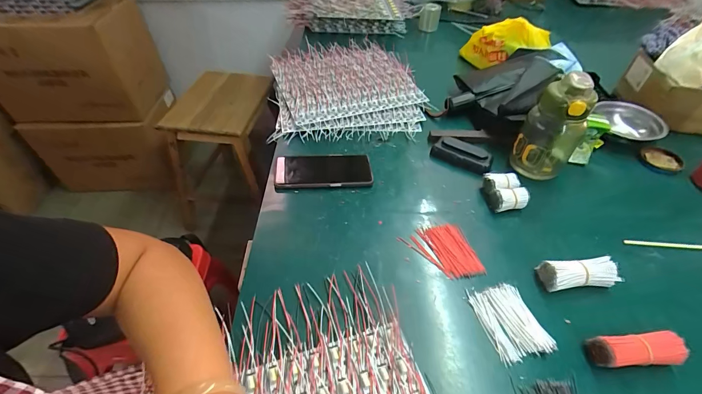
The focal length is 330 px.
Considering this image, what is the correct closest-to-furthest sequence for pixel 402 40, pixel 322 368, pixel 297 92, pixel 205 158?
pixel 322 368, pixel 297 92, pixel 402 40, pixel 205 158

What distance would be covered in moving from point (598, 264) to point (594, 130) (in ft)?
0.834

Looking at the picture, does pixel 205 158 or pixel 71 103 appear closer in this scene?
pixel 71 103

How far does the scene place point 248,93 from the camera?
3.608ft

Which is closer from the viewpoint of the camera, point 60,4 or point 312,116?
point 312,116

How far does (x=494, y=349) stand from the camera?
38.2 cm

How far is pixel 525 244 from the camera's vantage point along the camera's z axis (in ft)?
1.605

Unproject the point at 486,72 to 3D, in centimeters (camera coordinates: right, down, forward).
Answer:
(29.9, -27.6, 73.3)

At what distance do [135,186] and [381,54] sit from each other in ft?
3.895

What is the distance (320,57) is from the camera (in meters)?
0.798

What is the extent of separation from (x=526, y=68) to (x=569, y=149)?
0.641ft

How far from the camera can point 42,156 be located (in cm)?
127.5

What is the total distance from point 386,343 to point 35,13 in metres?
1.415

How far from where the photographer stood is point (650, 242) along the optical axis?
480 millimetres

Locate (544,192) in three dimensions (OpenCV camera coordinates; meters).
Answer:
(0.330, -0.008, 0.565)

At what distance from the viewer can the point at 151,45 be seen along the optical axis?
1.253m

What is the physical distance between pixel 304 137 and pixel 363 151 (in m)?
0.113

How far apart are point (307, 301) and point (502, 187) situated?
1.132ft

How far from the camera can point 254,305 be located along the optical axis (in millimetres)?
400

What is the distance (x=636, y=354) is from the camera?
1.163 ft

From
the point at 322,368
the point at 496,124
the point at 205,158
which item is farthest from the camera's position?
the point at 205,158

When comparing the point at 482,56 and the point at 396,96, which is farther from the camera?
the point at 482,56

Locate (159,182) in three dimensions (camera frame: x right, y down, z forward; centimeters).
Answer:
(-81.0, -6.2, 140.1)
